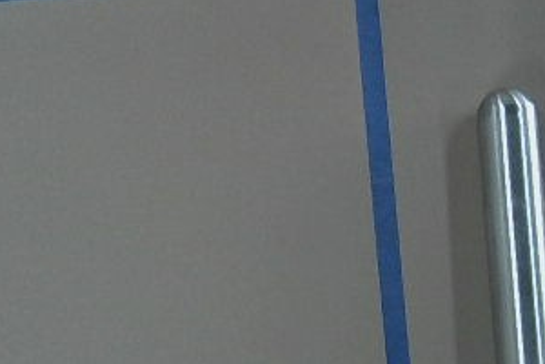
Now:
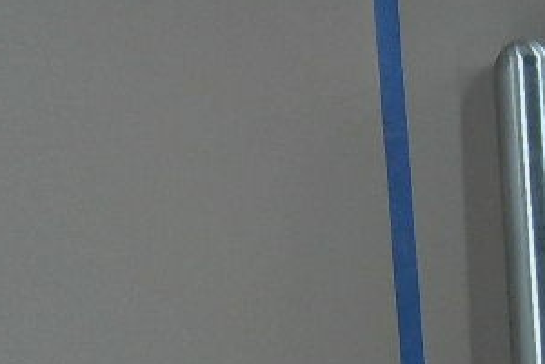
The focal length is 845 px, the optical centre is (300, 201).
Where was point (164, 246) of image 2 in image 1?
[158, 293]
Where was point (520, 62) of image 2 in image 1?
[502, 112]
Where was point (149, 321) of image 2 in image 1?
out of view
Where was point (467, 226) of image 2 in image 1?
[454, 269]
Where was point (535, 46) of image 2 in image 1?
[516, 95]
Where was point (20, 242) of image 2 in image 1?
[18, 292]
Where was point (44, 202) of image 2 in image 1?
[40, 252]
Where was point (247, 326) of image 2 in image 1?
out of view
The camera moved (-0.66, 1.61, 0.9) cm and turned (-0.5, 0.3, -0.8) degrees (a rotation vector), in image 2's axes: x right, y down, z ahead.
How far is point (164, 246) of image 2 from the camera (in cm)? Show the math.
In image 1: (158, 293)
Lens distortion: small
Corrected for the turn = (158, 293) rotated by (0.5, -0.3, 0.8) degrees = (152, 284)
Parallax in y = 284 - 246 = 38 px
Pixels from centre = 284 - 201 = 83 px
Depth = (focal length * move down - pixels from centre * move ahead) / parallax = (845 * 1.61 - 83 * 0.9) / 38 = (1360.45 - 74.7) / 38 = 1285.75 / 38 = 33.8 cm
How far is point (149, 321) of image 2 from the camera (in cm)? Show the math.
In image 1: out of view, so can't triangulate
Depth by eye ~ 34.5 cm
